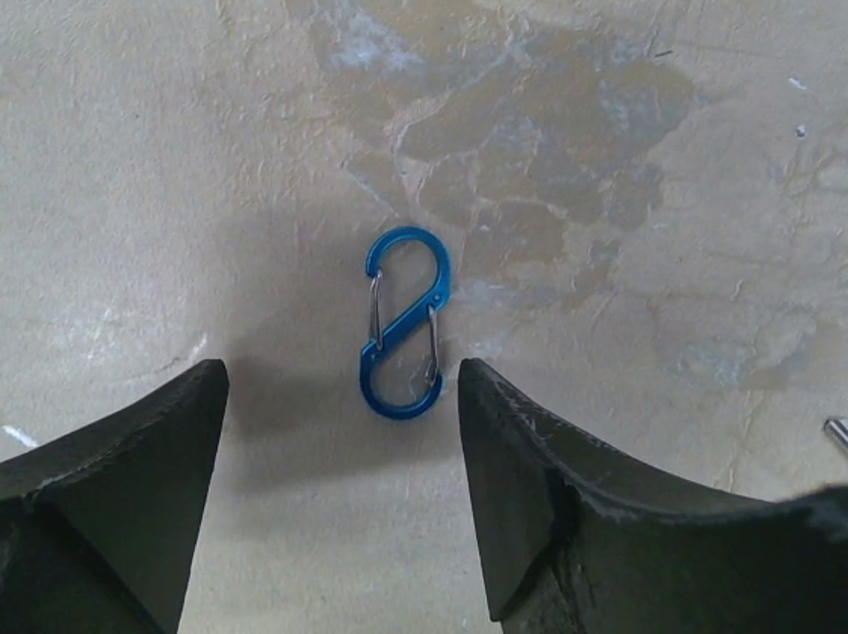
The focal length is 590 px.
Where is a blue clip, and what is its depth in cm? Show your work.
Position in the image: (384, 340)
Edge pixels: (399, 419), (411, 226)
Size in pixels = sqrt((411 - 399)^2 + (419 - 226)^2) = 193 px
True size: about 5.3 cm
Distance = focal length * true size / size in pixels = 590 * 5.3 / 193 = 16.2 cm
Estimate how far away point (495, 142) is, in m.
0.158
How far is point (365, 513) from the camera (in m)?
0.164
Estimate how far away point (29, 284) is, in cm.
15.2
